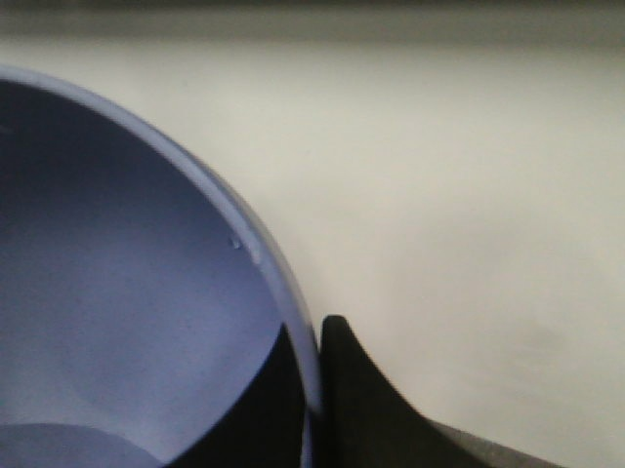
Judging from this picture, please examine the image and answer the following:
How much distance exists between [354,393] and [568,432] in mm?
334

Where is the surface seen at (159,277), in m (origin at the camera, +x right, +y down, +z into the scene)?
(-0.047, 0.016, 0.143)

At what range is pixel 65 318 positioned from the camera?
14.6cm

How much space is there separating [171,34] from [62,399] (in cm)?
29.9

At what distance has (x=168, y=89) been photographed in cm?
38.6

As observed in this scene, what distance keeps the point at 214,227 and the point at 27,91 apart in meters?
0.06

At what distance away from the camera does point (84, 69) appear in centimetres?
41.5

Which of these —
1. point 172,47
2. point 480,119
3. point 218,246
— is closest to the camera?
point 218,246

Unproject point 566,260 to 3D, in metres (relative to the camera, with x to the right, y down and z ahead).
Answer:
(0.157, 0.023, 0.302)

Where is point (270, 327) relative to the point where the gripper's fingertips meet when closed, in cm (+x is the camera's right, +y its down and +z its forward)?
(-1.4, -0.3, 1.8)

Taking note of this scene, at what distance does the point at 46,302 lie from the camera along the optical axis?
14.5 cm

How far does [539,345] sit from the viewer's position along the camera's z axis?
32.8 centimetres

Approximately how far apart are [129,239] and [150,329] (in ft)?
0.09

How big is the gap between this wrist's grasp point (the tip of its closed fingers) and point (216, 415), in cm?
4.5

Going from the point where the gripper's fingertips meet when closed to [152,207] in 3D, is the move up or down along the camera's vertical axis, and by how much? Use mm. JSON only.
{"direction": "up", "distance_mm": 37}

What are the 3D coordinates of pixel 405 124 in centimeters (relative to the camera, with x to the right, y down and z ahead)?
(5.9, -6.6, 31.6)

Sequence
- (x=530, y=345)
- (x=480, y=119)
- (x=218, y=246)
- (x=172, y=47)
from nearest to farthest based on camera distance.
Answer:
(x=218, y=246), (x=480, y=119), (x=530, y=345), (x=172, y=47)

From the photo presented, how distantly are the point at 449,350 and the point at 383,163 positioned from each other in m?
0.15

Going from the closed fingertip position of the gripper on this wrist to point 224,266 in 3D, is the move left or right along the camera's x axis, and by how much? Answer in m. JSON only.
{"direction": "left", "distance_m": 0.027}

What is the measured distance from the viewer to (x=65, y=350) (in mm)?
147

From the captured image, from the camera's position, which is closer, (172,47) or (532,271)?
(532,271)

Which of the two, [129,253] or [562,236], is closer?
[129,253]

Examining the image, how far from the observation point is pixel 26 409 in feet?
0.47

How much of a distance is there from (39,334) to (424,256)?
25.3cm

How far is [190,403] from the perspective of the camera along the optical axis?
0.468ft

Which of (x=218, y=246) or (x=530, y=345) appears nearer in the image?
(x=218, y=246)

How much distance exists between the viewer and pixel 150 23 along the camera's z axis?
1.220 feet
